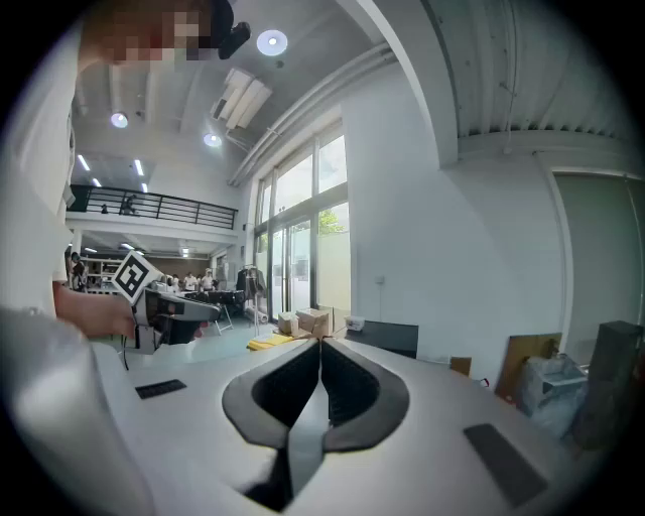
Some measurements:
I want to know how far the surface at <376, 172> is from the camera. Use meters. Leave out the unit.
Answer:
1.70
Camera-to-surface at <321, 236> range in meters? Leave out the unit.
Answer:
2.68
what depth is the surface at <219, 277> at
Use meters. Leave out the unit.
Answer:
4.73
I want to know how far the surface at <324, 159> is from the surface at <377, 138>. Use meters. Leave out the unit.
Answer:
1.38
